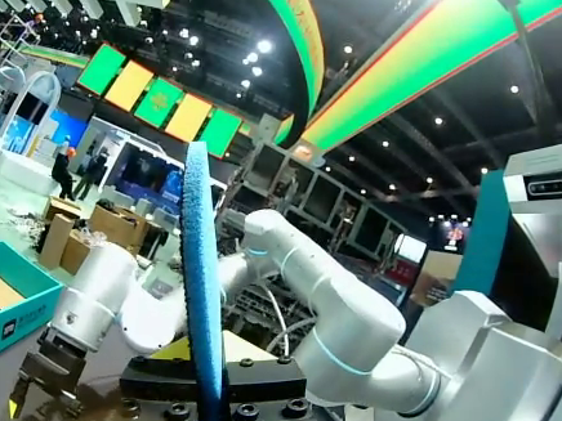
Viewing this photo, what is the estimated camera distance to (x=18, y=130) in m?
3.704

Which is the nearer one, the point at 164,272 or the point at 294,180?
the point at 294,180

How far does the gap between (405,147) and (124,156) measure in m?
7.057

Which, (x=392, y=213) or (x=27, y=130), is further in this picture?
(x=392, y=213)

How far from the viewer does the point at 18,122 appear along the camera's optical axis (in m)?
3.629

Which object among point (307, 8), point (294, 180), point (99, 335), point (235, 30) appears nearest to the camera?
point (99, 335)

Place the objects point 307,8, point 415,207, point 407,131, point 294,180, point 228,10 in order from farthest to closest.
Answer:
1. point 415,207
2. point 407,131
3. point 228,10
4. point 307,8
5. point 294,180

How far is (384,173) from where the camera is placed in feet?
24.874

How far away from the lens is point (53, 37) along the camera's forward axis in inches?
196.20

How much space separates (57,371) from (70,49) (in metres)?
9.308

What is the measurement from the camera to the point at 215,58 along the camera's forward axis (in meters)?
5.912

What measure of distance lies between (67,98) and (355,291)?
8148 millimetres

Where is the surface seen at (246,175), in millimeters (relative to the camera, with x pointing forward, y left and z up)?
(2423, 300, 313)

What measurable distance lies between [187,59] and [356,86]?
4518mm

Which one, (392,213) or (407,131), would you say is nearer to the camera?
(407,131)

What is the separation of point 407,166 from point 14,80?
31.757 feet

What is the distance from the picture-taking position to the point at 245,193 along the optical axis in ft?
8.634

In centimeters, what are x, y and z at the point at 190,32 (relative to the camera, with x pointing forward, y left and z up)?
(527.1, 189.8, 432.8)

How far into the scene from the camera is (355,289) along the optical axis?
38.6 centimetres

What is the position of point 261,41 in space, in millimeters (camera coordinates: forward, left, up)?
(4830, 231, 3461)

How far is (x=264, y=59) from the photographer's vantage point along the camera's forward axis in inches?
209.43

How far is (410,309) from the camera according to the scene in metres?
5.641

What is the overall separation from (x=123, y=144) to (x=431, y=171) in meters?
8.003
